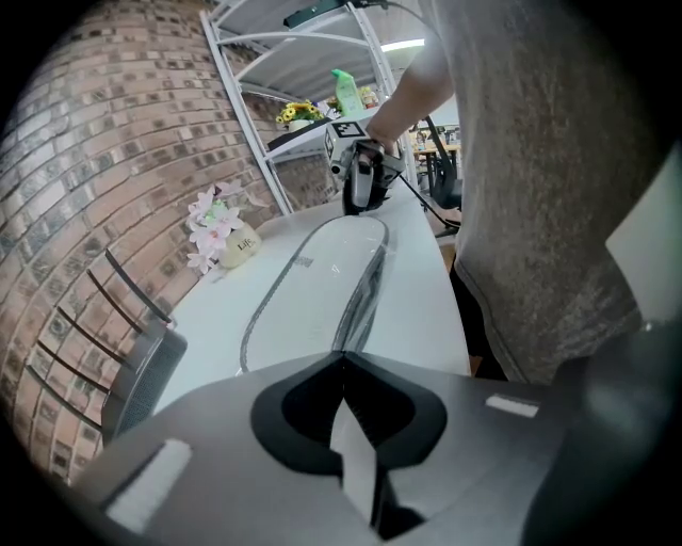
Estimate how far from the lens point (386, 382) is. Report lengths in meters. 0.068m
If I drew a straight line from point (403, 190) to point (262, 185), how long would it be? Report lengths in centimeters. 61.4cm
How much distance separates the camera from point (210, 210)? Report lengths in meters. 0.268m
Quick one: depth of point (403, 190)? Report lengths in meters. 0.417m
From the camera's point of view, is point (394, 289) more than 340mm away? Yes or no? no
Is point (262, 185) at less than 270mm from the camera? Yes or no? no
